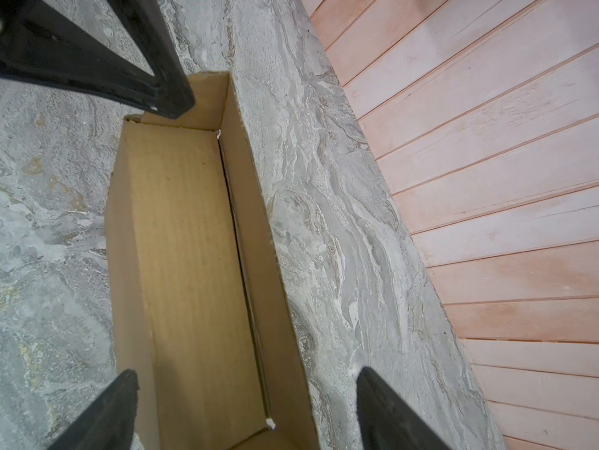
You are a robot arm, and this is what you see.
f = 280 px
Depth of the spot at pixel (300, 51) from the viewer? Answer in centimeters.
49.7 cm
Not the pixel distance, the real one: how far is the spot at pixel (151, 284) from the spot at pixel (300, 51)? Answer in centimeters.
49.8 cm
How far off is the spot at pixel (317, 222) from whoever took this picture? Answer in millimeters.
411 mm
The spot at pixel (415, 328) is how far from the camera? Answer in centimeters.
49.7 cm
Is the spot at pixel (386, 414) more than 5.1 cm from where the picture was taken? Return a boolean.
true
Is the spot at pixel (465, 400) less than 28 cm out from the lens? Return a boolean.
false
